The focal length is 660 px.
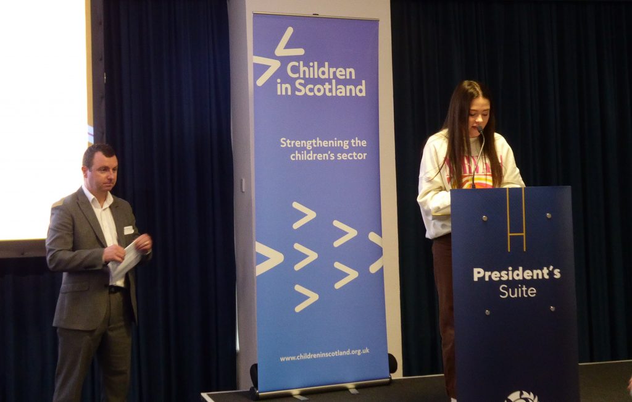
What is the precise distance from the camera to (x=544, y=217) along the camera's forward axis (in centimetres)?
254

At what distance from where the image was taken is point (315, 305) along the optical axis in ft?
11.7

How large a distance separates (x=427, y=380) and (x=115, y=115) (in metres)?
2.51

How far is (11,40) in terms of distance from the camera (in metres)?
3.63

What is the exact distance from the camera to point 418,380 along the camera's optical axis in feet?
12.8

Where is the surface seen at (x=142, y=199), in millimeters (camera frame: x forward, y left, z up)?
(4129, 1094, 12)

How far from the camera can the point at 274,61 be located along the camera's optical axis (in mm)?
3564

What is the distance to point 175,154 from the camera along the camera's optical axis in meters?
4.20

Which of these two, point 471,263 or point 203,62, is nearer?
point 471,263

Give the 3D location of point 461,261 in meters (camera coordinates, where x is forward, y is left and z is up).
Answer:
(2.52, -0.56, -0.23)

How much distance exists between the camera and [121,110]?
4137 mm

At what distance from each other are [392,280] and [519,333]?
65.3 inches

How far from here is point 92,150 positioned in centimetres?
315

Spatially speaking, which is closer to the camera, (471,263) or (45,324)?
(471,263)

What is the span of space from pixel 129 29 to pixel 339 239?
6.37 feet

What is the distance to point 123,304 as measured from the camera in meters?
3.18

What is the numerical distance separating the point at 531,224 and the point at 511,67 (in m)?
2.65

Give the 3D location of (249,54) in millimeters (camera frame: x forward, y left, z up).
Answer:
(3775, 382, 846)

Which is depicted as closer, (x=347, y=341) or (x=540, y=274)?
(x=540, y=274)

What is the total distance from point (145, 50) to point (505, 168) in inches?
96.1

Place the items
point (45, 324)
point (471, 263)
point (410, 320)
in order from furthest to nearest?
point (410, 320) > point (45, 324) > point (471, 263)

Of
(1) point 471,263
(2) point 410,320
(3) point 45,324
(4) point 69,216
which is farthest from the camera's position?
(2) point 410,320

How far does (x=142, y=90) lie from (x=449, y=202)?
2314 millimetres
